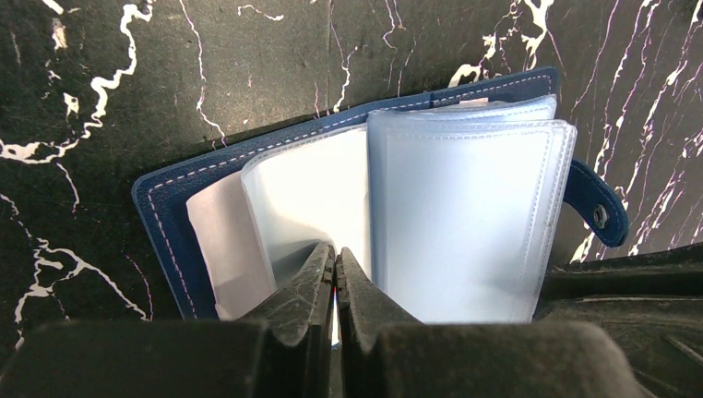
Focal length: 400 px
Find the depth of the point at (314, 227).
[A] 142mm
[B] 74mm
A
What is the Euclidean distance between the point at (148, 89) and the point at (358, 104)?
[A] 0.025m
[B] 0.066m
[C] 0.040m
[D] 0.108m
B
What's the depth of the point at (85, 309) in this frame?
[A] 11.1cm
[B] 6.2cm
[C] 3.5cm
A
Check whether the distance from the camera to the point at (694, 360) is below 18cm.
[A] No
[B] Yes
B
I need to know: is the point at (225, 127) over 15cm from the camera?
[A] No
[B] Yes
A
